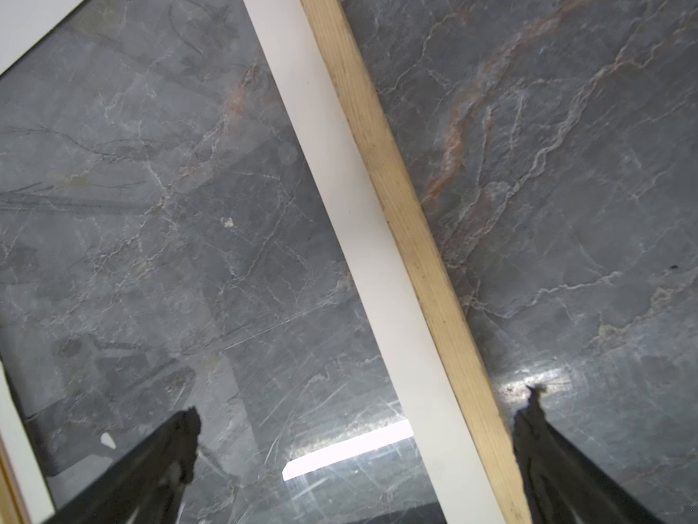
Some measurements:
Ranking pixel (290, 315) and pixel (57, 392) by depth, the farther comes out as pixel (57, 392).
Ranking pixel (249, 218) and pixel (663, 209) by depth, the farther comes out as pixel (249, 218).
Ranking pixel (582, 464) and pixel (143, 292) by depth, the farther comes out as pixel (143, 292).
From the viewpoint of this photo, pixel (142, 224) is 19 centimeters away.
